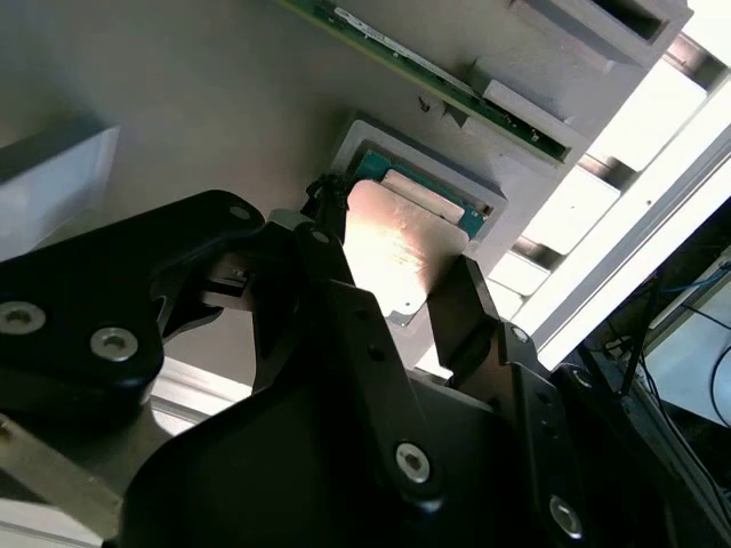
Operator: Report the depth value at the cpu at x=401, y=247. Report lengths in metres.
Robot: 0.152 metres, roughly.
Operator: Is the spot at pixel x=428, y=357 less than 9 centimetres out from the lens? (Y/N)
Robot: N
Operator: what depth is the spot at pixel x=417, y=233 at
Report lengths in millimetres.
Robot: 150 millimetres.
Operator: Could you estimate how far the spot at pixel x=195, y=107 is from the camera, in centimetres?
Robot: Approximately 14.5 centimetres.
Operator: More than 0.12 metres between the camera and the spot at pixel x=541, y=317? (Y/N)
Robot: Y
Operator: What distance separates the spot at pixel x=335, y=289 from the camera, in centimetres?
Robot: I'd estimate 9.4 centimetres.
